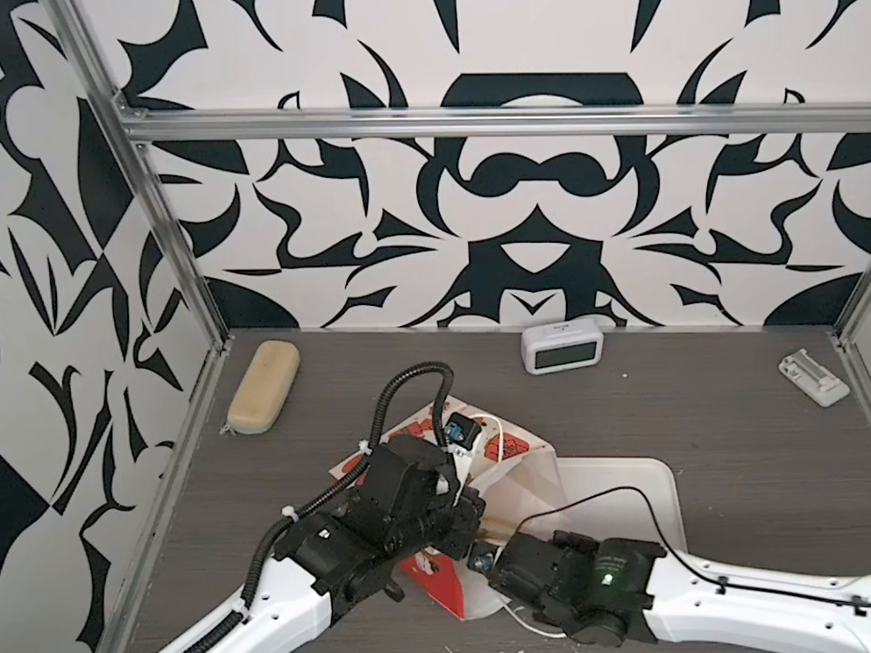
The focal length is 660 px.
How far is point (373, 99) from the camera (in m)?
0.94
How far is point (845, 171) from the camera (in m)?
1.02
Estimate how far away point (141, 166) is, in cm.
99.0
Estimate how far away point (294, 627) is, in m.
0.51
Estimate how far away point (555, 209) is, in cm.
108.9
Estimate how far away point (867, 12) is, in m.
0.86
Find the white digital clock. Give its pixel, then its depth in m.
(556, 347), 1.130 m
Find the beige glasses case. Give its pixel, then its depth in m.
(260, 393), 1.103 m
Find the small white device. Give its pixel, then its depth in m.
(804, 370), 1.162 m
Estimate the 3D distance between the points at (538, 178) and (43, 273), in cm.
68.9
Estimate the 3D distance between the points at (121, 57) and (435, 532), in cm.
77.6
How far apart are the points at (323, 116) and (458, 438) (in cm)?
56.7
